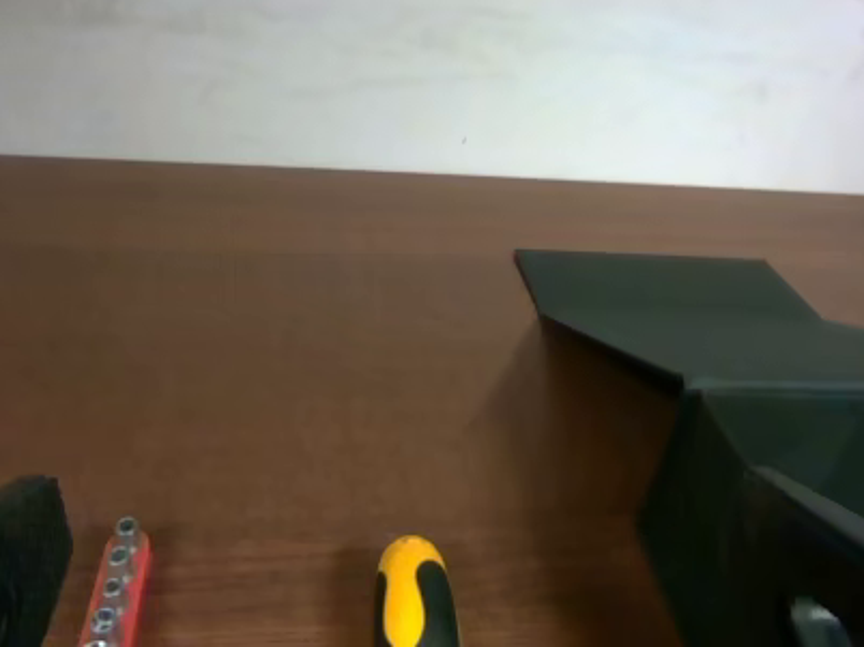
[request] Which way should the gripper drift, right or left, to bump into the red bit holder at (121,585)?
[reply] left
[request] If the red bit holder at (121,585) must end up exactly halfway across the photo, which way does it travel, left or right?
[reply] right
